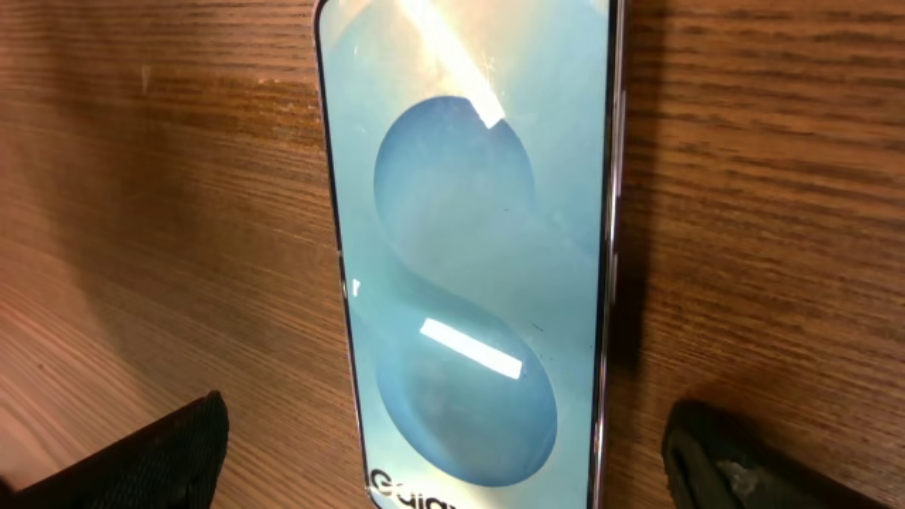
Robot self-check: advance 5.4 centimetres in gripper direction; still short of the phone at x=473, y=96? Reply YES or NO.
NO.
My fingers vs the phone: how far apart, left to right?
Right 0.5 centimetres.
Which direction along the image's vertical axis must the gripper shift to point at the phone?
Up.
